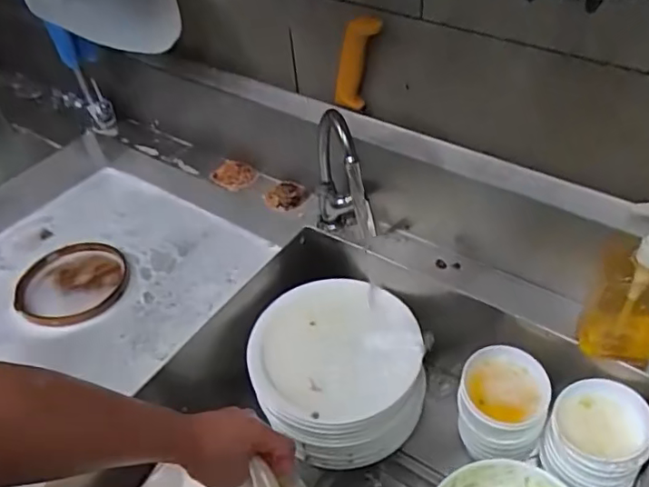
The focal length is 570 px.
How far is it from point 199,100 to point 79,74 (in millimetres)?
273

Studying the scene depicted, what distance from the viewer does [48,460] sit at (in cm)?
49.3

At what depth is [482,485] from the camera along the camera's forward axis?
0.659m

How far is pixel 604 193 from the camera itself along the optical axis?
0.617 metres

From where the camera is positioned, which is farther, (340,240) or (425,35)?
(340,240)

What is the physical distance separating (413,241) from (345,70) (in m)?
0.259

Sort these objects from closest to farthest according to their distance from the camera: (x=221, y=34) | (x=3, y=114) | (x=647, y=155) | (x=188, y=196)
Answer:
(x=647, y=155) → (x=221, y=34) → (x=188, y=196) → (x=3, y=114)

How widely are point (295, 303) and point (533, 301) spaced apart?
0.341 meters

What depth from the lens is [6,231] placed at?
3.510ft

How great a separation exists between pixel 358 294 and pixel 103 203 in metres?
0.568

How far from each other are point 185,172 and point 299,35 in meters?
0.322

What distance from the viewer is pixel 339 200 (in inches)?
33.23

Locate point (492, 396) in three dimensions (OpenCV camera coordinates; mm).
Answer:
(213, 194, 710)

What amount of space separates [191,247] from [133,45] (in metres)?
0.336

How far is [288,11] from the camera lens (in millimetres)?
836

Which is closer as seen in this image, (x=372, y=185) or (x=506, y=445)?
(x=506, y=445)

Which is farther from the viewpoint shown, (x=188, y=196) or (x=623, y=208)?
(x=188, y=196)

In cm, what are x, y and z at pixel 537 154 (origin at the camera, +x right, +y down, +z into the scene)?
(25.7, -10.7, 67.3)

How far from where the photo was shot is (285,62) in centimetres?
97.8

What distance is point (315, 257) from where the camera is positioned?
34.58 inches

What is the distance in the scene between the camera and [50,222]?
1.088m

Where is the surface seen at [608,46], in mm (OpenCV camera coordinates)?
(321, -222, 625)

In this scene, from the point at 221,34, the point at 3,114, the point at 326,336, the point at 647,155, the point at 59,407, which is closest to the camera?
the point at 59,407
